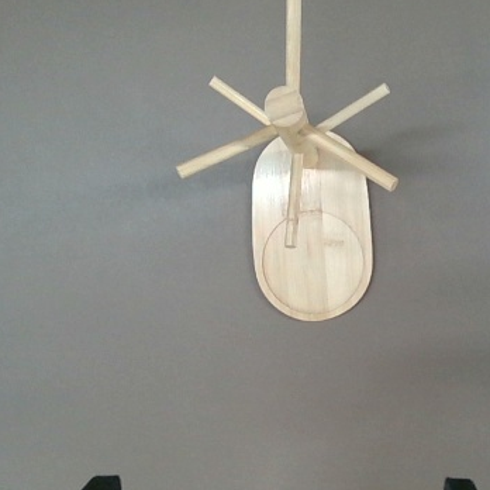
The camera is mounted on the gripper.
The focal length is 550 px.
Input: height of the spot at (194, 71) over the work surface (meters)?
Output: ~0.000 metres
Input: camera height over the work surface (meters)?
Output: ~0.644 metres
